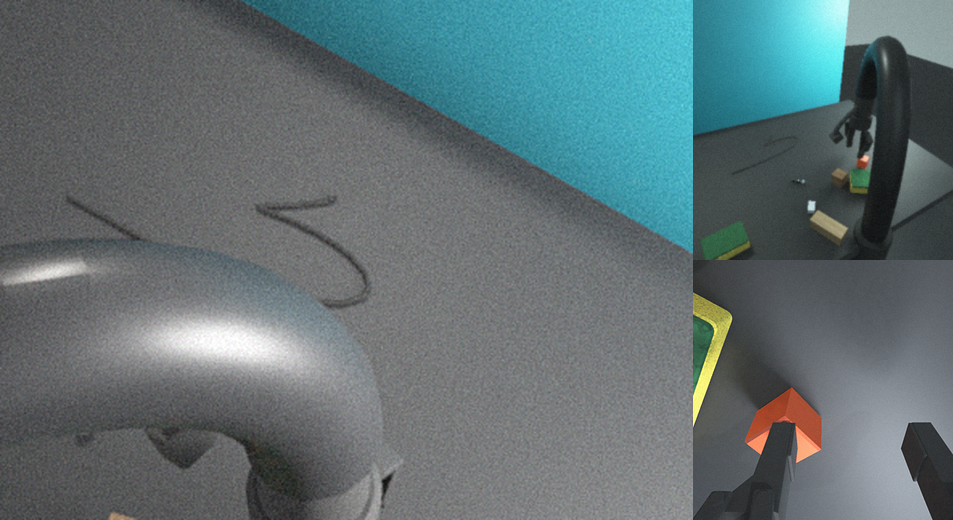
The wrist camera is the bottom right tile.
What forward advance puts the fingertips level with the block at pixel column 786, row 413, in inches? 0.3 in
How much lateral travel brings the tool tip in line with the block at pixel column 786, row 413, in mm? 33 mm to the left
